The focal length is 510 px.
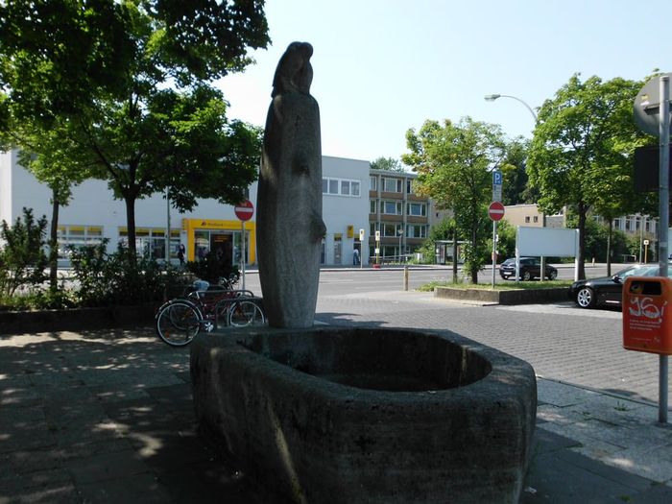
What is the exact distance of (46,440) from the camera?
4082 mm

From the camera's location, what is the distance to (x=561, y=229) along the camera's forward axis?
63.6 feet

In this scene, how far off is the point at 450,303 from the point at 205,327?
952 cm

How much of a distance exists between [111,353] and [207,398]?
4.30 metres

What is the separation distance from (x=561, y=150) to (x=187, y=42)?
13.5 meters

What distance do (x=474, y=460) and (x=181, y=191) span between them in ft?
36.2

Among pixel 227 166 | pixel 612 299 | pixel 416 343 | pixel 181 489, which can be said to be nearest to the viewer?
pixel 181 489

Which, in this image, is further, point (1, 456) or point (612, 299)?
point (612, 299)

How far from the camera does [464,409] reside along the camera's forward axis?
8.34 ft

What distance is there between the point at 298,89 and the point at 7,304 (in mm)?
7684

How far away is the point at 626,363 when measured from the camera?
7668mm

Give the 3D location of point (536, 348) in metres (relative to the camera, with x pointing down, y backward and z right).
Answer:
(1.63, -8.61, 3.36)

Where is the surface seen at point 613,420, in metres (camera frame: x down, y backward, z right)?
(1.61, -4.92, 2.67)

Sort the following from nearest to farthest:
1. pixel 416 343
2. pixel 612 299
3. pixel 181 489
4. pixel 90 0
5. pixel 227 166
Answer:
pixel 181 489 → pixel 416 343 → pixel 90 0 → pixel 227 166 → pixel 612 299

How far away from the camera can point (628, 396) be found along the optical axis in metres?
5.84

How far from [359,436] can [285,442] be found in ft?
1.80

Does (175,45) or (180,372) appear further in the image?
(175,45)

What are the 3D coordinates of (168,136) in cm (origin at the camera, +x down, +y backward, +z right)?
(-239, -1062, -347)

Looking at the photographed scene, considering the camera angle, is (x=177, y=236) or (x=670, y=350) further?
(x=177, y=236)

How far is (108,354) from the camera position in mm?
7516

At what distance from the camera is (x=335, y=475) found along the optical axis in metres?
2.54

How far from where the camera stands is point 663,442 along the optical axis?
171 inches

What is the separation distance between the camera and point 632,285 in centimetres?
495
